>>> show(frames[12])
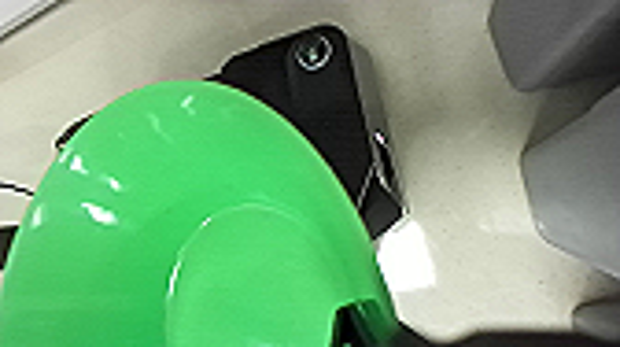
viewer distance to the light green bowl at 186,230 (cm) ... 18.8
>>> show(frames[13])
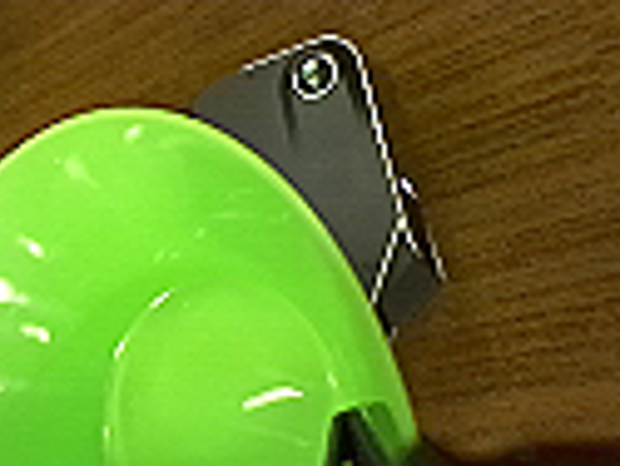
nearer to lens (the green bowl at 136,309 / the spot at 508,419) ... green bowl at 136,309
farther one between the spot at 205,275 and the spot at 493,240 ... spot at 493,240
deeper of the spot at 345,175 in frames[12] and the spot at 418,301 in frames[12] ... spot at 418,301 in frames[12]
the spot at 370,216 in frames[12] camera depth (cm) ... 50.1
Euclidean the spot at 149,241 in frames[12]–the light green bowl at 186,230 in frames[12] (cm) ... 2.0
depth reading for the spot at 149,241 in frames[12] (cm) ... 18.4
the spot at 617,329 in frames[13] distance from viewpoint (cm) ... 70.4
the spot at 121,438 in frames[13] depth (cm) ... 17.9
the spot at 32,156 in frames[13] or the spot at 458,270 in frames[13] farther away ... spot at 458,270 in frames[13]
